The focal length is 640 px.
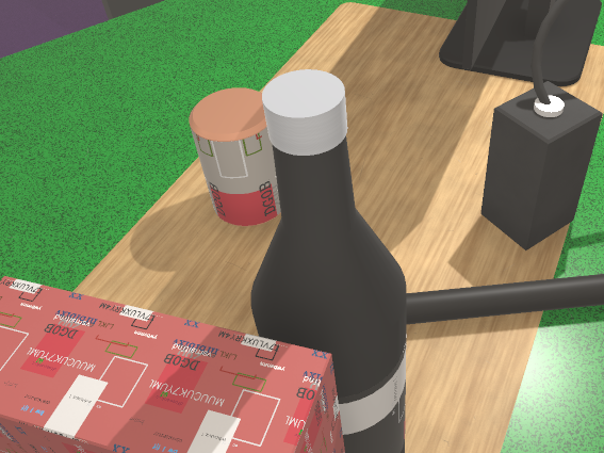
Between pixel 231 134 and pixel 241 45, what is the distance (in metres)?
0.35

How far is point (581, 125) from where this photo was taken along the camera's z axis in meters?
0.48

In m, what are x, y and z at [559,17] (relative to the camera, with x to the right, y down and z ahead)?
(0.331, -0.269, 0.799)

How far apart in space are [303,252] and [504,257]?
33.3 cm

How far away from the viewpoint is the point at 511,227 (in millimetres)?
555

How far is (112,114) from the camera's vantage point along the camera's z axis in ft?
2.50

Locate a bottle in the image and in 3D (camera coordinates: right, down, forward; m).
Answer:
[333, 273], at (0.014, 0.020, 0.272)

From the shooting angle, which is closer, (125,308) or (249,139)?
(125,308)

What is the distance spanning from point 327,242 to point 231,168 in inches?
11.94

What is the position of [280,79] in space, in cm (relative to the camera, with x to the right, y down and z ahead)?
(-0.8, -5.4, 23.9)

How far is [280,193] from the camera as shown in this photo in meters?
0.26

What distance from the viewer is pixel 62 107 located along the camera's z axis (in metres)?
0.78

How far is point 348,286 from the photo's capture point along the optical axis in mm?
276

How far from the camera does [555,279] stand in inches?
19.70

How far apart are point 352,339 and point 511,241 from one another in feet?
1.07

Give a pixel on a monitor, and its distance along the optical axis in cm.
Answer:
(511,23), 79.9 cm

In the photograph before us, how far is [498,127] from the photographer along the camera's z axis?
509 millimetres

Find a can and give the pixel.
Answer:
(237, 156)

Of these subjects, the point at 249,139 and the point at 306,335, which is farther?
the point at 249,139
